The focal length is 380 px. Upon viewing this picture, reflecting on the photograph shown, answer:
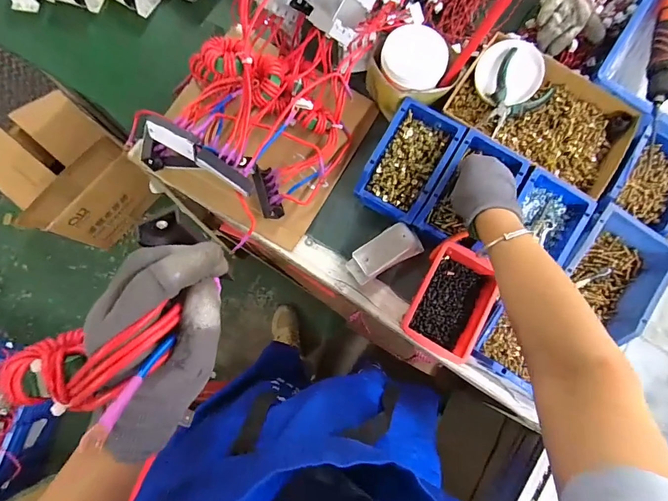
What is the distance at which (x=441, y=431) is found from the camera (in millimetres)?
1086

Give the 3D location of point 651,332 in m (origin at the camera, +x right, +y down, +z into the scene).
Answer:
(0.510, 0.131, 0.607)

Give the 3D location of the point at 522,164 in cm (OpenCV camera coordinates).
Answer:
(27.3, -12.5, 54.8)

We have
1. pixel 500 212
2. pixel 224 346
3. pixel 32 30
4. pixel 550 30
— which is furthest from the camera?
pixel 224 346

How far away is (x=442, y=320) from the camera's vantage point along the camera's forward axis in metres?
0.552

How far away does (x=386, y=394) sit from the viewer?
55.0 cm

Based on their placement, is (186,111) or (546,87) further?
(546,87)

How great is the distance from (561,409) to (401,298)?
30.0 cm

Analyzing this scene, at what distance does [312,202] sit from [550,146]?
0.385 metres

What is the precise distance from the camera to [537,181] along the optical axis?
56.6cm

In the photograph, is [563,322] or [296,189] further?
[296,189]

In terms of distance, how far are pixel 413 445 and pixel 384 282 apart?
0.739ft

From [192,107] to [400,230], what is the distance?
1.150 ft

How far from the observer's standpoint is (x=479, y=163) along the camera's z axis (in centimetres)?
46.9

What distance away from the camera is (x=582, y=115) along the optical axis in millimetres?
603

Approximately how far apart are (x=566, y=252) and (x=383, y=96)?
356 millimetres

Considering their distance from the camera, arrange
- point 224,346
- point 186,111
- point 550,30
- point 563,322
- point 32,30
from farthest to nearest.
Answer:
point 224,346
point 32,30
point 550,30
point 186,111
point 563,322

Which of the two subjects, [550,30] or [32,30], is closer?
[550,30]

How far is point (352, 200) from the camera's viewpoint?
23.49 inches

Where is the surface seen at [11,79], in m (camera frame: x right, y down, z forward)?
(-1.238, -0.657, 1.449)

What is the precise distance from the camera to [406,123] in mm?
575

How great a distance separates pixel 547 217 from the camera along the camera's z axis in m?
0.563

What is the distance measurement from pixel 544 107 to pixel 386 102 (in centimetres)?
25.9
